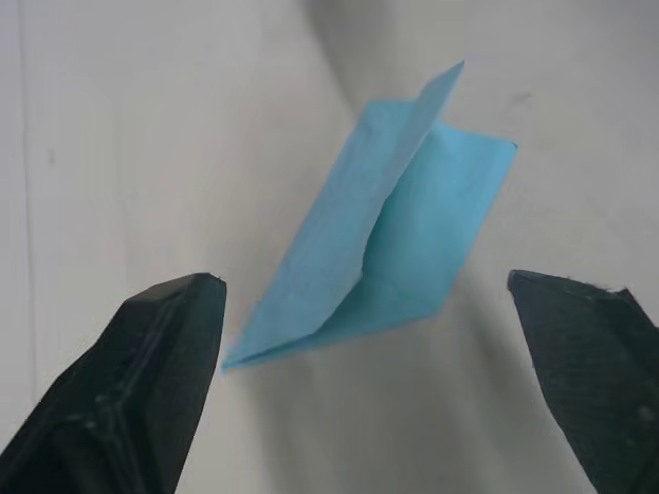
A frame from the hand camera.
Checking: how far is the point at (x=124, y=347) from my camera right now (inches)?
I'd estimate 2.5 inches.

Based on this photo, what's the distance between the point at (x=595, y=300) and the point at (x=309, y=447) (inches)?
Looks like 4.8 inches.

Checking: how far is the point at (x=592, y=462) from the point at (x=444, y=327) (inches)?
Somewhere around 3.2 inches.

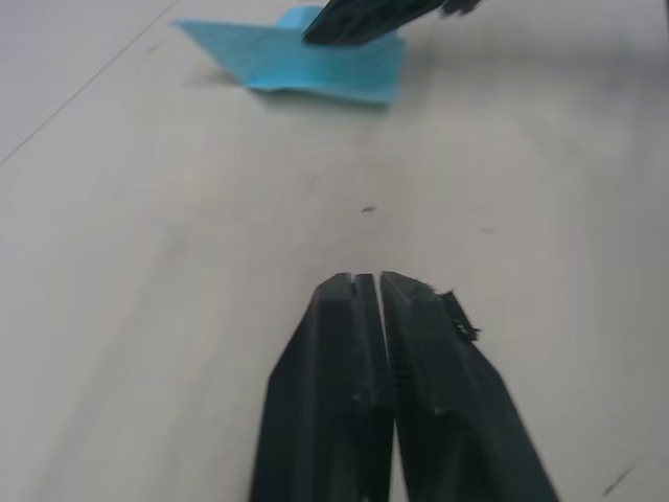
Checking: how far is the point at (x=621, y=484) from my camera right now (inches)?
I'd estimate 5.8 inches.

Based on this photo, what's the distance between the point at (x=621, y=484) and the point at (x=448, y=317) (inches)?
Looks like 5.3 inches.

Checking: how far is the point at (x=490, y=389) from the point at (x=344, y=16) (inches)?
Somewhere around 8.5 inches.

